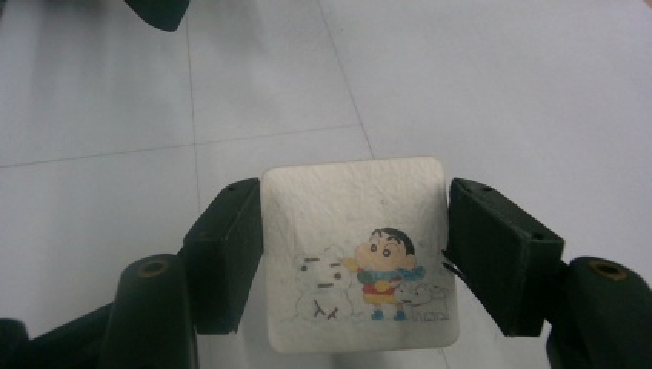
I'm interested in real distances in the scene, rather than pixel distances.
Give me the direct distance from the point at (383, 106) to the point at (554, 106). -> About 4.6 inches apart.
Okay, the point at (562, 25) versus the small white square packet: which one's closer to the camera? -> The small white square packet is nearer.
